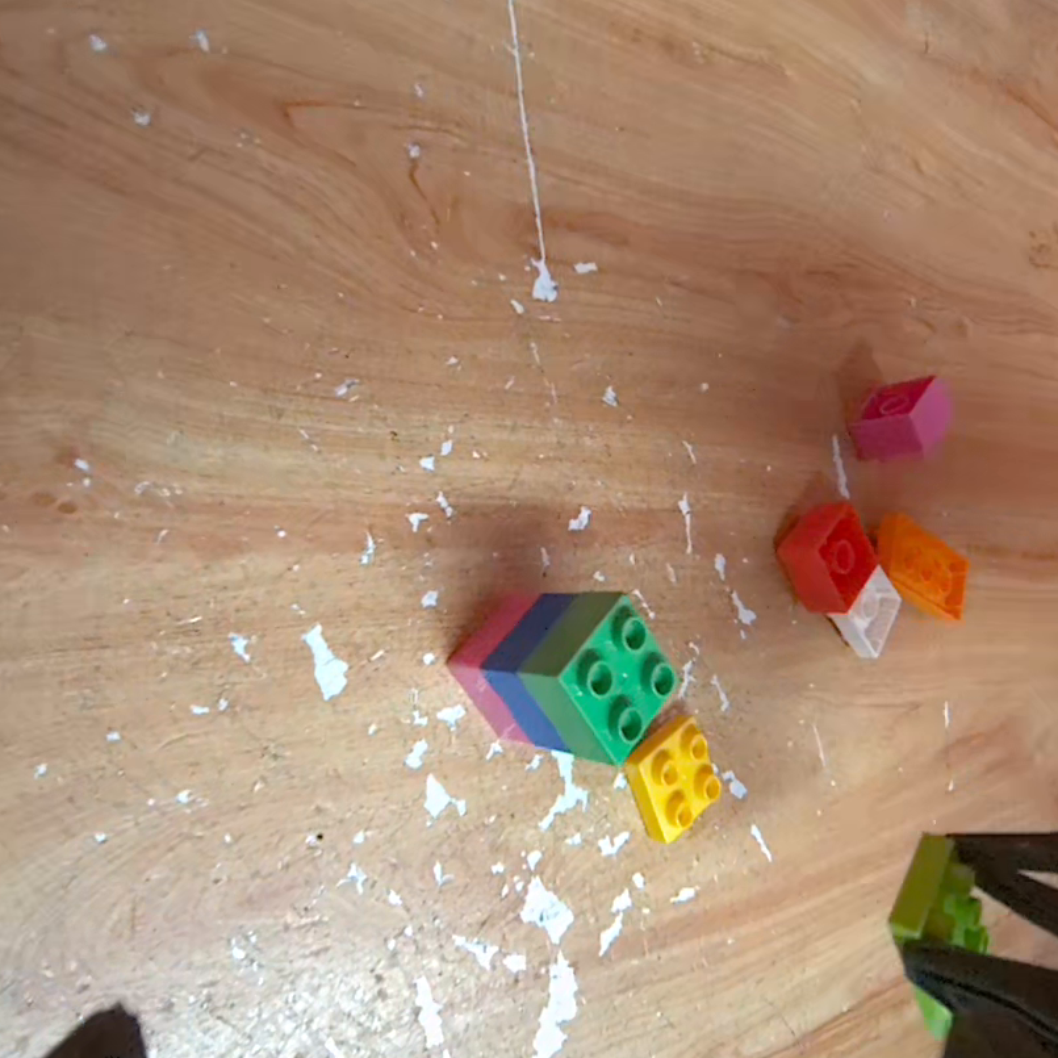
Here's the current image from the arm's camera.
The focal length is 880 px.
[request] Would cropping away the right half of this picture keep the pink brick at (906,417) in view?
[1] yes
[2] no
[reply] [2]
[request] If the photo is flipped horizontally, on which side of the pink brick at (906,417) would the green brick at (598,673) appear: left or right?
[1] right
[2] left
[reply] [1]
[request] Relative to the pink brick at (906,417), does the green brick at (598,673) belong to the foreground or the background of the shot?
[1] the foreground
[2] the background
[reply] [1]
